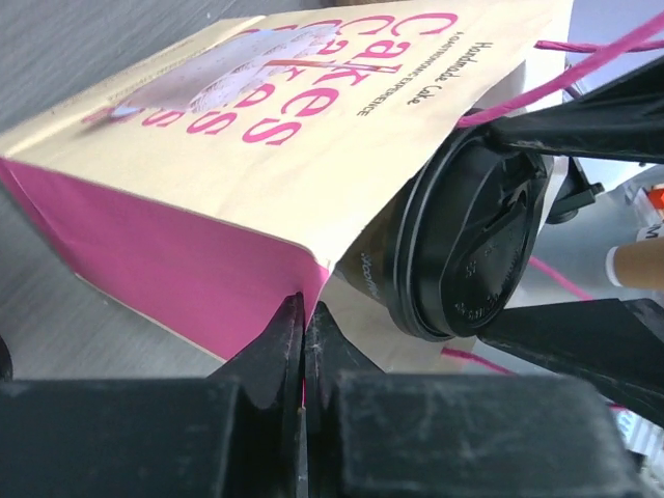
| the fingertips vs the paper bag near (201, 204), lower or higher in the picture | Lower |
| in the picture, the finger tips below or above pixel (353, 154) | Below |
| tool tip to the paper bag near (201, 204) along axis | 24mm |
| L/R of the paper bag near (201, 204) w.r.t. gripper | Left |
